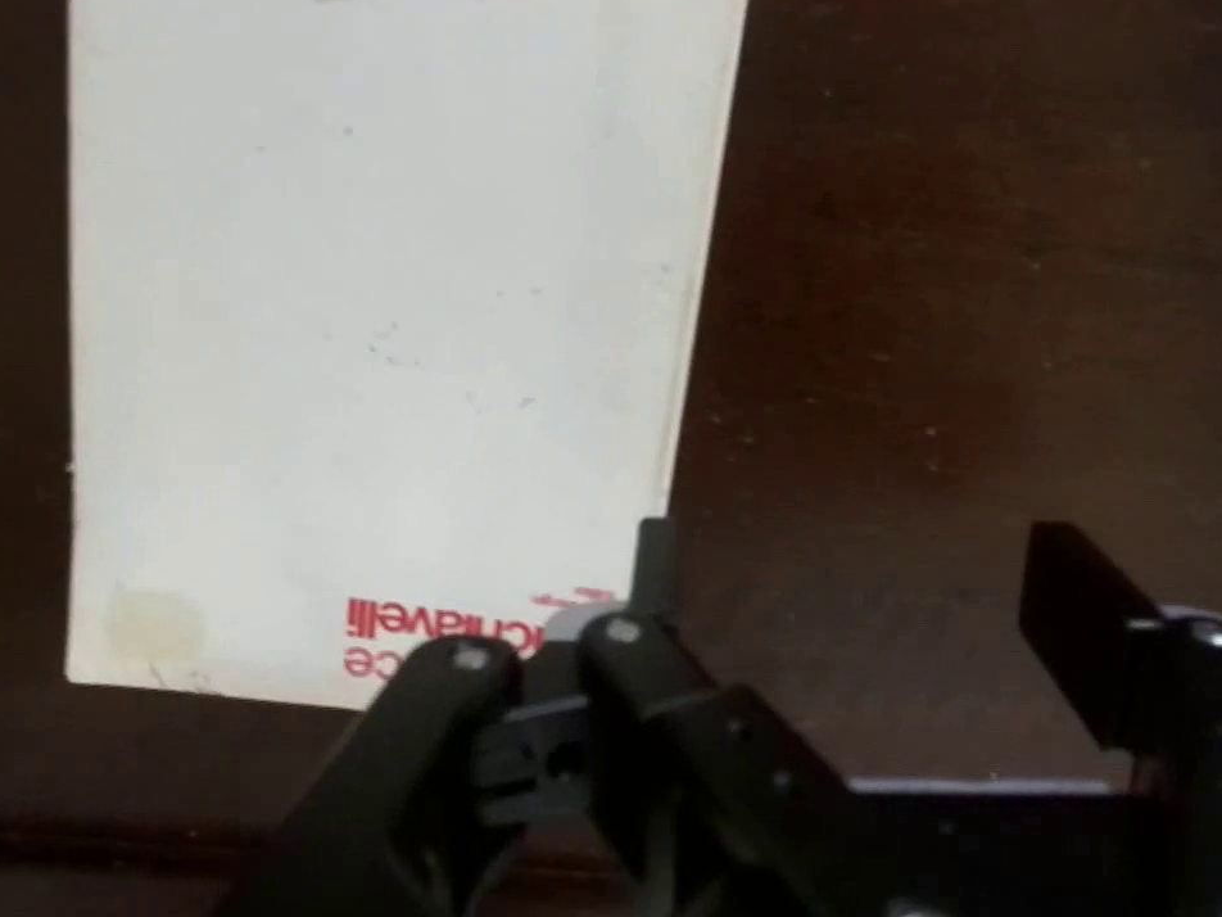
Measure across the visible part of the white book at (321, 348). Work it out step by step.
True size ≈ 13.2 cm
Edges: (74, 347), (690, 350)
Size in pixels = sqrt((690 - 74)^2 + (350 - 347)^2) = 616 px
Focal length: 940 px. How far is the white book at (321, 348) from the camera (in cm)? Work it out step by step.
Depth = focal length * true size / size in pixels = 940 * 13.2 / 616 = 20.1 cm
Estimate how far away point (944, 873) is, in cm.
7.7
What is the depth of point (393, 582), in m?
0.214
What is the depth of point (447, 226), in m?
0.191
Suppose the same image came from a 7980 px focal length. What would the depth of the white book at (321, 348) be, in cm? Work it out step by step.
Depth = focal length * true size / size in pixels = 7980 * 13.2 / 616 = 171.0 cm
